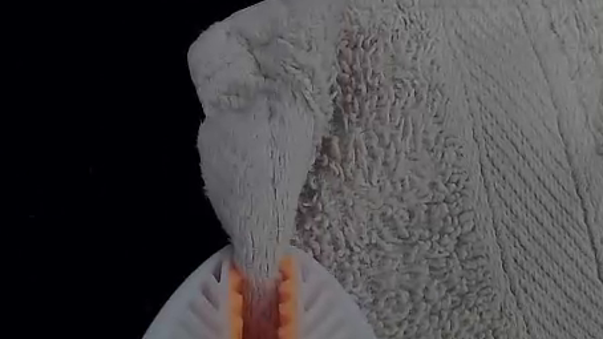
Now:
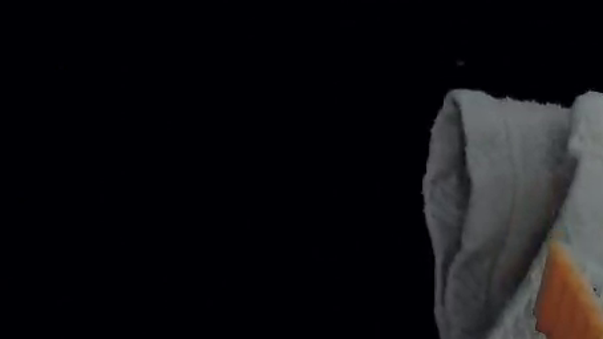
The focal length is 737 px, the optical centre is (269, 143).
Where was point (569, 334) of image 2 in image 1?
on the gripper
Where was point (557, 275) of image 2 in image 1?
on the gripper
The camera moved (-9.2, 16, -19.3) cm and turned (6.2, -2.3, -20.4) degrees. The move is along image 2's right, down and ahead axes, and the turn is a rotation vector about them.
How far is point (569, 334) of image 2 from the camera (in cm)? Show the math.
Match in image 1: it moves with the camera, so can't triangulate
Depth by eye ≈ 11.0 cm
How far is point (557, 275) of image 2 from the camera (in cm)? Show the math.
Match in image 1: it moves with the camera, so can't triangulate
Depth by eye ≈ 11.8 cm
